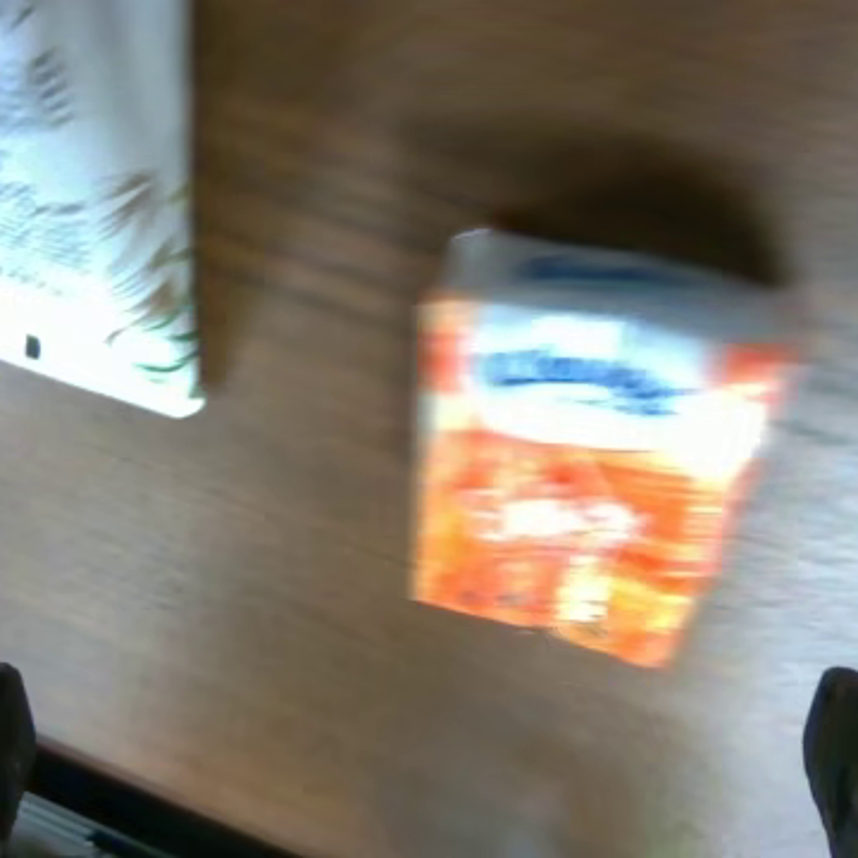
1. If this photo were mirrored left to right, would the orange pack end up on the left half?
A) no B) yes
B)
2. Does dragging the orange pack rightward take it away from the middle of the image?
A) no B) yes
B)
